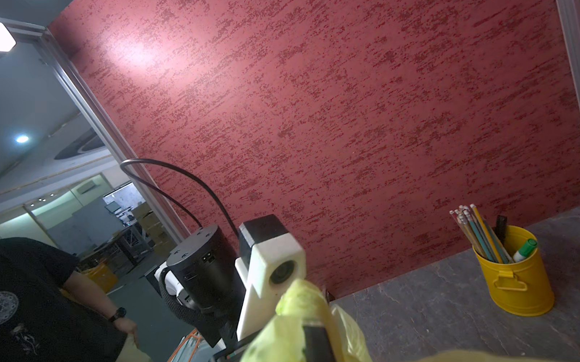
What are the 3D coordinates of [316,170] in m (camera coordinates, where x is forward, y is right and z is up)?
(0.623, 0.068, 0.025)

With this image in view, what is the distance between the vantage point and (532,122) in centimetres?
52.3

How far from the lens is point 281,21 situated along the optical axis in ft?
1.704

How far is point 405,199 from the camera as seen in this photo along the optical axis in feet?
2.029

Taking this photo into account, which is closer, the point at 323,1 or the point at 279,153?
the point at 323,1

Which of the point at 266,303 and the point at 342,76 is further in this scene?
the point at 342,76

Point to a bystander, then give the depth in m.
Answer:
(30, 319), 0.807 m

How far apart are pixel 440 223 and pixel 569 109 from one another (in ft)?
1.143

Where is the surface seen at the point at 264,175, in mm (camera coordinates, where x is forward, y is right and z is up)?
(645, -67, 15)

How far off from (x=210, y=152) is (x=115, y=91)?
0.271m

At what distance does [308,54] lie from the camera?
0.534m

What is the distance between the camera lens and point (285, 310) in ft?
0.289

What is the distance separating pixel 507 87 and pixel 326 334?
672 mm

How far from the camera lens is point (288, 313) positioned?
84 mm

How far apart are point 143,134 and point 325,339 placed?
2.355 feet

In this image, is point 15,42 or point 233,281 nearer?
point 233,281

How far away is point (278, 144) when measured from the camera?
61.2 centimetres

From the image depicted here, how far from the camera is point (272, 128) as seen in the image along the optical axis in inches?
23.64
